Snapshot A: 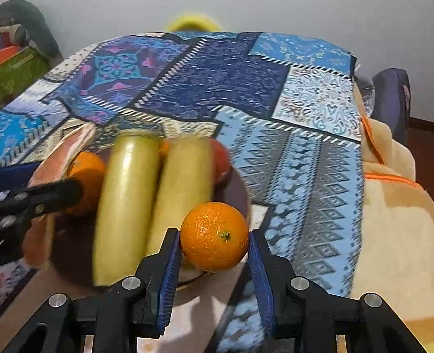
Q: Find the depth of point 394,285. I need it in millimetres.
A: 149mm.
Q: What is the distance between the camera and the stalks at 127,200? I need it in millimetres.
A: 150mm.
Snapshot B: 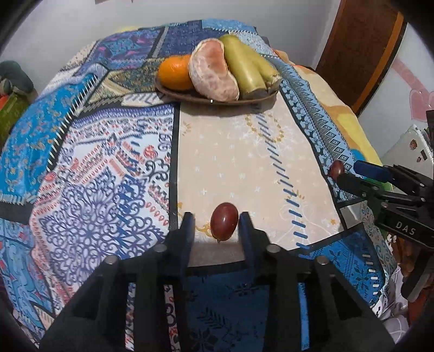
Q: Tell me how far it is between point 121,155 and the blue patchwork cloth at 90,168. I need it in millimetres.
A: 42mm.
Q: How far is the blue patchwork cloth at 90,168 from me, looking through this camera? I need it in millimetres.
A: 142mm.
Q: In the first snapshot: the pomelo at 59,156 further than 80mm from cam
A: Yes.
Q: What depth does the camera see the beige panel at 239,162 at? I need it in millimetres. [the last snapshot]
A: 159mm.
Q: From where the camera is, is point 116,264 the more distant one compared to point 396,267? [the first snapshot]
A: No.
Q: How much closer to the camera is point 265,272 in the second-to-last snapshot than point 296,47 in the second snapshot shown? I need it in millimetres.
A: 1227mm.
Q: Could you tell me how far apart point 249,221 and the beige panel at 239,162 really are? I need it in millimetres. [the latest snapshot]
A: 68mm.
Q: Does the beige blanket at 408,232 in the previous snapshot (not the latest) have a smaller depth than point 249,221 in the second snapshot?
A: No.
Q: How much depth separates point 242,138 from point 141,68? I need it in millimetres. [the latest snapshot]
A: 90mm.
